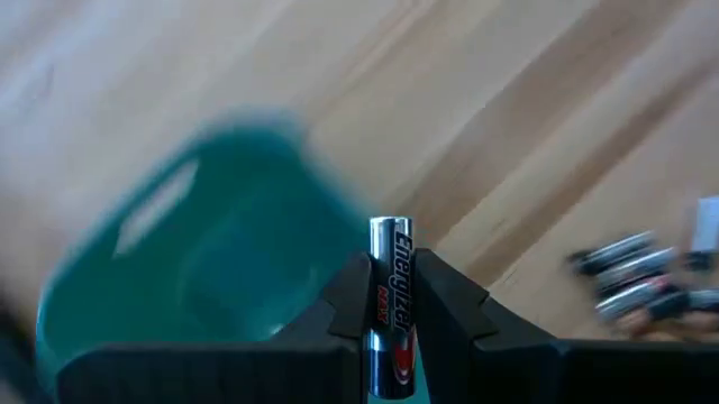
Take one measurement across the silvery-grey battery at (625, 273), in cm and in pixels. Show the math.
Physical size: about 5.6 cm
Endpoints: (596, 284), (676, 255)
Apparent size = sqrt((676 - 596)^2 + (284 - 255)^2) = 85 px
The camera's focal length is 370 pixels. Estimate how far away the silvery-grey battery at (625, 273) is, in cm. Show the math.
Depth = focal length * physical size / apparent size = 370 * 5.6 / 85 = 24.4 cm
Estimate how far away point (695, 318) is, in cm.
23.2
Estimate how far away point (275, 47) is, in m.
0.231
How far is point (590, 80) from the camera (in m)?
0.235
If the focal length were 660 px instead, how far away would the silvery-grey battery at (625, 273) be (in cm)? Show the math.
Depth = focal length * physical size / apparent size = 660 * 5.6 / 85 = 43.5 cm
